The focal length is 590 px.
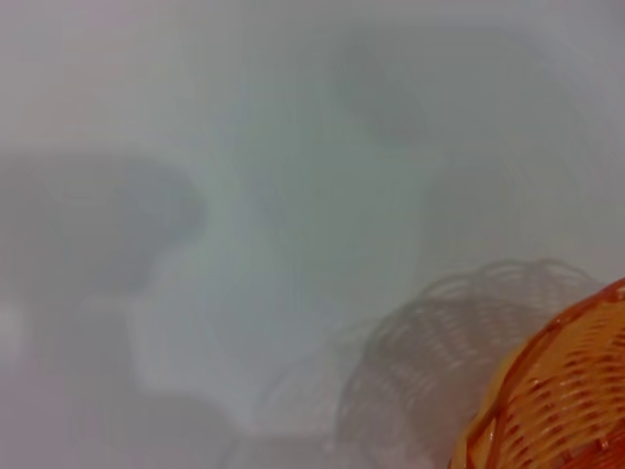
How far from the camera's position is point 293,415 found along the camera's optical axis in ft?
0.743

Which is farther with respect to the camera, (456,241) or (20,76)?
(456,241)

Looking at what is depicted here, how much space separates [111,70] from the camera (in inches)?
9.05

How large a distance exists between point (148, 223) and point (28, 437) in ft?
0.269

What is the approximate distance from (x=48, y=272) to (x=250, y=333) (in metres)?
0.075

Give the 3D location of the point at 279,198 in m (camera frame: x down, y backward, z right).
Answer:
(-0.016, -0.243, -0.011)

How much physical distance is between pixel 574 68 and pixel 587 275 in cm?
10.8

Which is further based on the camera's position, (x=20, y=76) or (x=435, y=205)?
(x=435, y=205)

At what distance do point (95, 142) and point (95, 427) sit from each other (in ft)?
0.334

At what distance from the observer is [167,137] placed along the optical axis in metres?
0.232

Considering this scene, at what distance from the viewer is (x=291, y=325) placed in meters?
0.234

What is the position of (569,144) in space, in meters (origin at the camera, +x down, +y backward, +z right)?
(-0.046, -0.300, 0.132)

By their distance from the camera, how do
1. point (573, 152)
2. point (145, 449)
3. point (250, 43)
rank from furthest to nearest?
point (573, 152)
point (250, 43)
point (145, 449)

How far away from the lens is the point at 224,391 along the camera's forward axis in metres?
0.220

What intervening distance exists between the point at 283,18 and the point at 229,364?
0.148 meters

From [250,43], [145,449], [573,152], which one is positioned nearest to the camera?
[145,449]

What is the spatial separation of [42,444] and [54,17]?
0.505ft

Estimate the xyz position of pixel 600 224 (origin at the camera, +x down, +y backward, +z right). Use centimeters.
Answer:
(-0.6, -29.7, 14.5)

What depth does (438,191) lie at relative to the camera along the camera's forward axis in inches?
10.58

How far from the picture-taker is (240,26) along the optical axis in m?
0.251

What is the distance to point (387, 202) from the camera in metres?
0.259

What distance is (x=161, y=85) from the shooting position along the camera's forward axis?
0.235 metres
